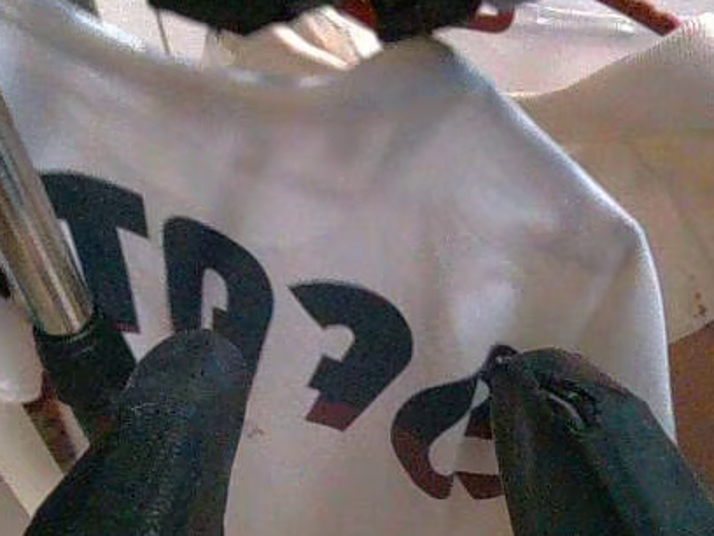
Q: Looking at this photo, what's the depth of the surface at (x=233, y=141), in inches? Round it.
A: 11 inches
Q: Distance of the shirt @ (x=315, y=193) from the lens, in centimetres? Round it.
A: 28 centimetres
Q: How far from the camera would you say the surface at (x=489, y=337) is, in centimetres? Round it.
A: 28 centimetres
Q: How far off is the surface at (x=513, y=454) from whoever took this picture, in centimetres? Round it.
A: 10 centimetres
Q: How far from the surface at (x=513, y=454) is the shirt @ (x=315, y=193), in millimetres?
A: 192 millimetres
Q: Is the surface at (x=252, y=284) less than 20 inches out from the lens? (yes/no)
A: yes
